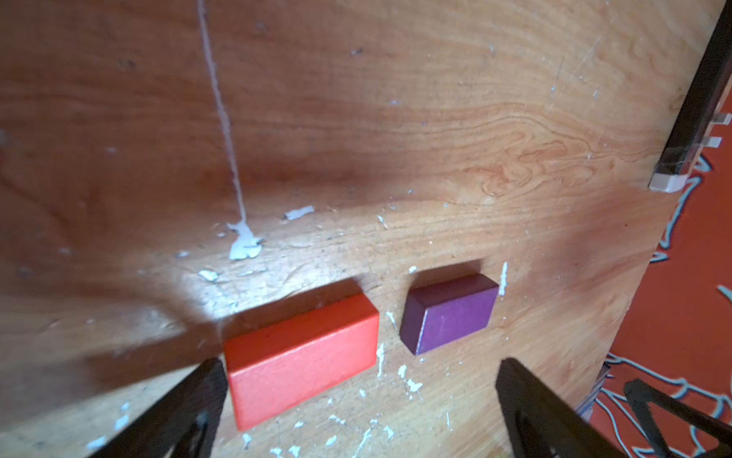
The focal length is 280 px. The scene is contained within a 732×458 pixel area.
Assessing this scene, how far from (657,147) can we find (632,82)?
0.386 ft

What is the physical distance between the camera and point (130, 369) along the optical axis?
88 mm

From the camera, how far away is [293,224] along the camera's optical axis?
9.9cm

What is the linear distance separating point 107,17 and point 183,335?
0.08 metres

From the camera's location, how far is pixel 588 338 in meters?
0.38

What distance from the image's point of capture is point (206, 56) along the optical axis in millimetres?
69

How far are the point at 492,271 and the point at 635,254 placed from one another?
1.016ft

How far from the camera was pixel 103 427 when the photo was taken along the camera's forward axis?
0.09 meters

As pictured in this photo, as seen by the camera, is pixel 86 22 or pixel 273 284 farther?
pixel 273 284

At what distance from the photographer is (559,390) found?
0.39 meters

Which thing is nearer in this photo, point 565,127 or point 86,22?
point 86,22

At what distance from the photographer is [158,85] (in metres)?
0.07

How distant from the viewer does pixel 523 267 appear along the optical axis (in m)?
0.21

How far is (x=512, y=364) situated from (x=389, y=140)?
83 millimetres

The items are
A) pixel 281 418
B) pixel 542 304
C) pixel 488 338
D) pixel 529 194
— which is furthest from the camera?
pixel 542 304

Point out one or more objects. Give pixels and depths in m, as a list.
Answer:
- orange-red block (301, 357): 0.104 m
- purple block (450, 313): 0.149 m

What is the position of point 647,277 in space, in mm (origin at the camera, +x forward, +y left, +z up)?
(485, -474, -76)

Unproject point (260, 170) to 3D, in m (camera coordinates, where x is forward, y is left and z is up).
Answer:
(0.087, 0.033, 0.017)
